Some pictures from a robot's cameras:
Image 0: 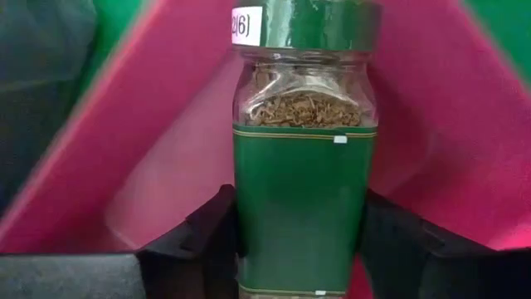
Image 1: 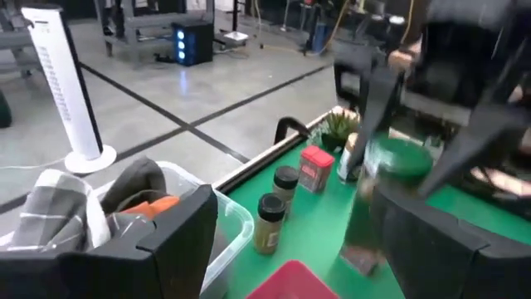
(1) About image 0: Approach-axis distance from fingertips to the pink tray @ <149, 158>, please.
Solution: 0.037 meters
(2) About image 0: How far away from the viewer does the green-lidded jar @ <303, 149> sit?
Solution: 0.076 meters
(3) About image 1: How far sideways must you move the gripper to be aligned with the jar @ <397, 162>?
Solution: Right 0.076 meters
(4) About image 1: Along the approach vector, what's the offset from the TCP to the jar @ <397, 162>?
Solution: 0.070 meters
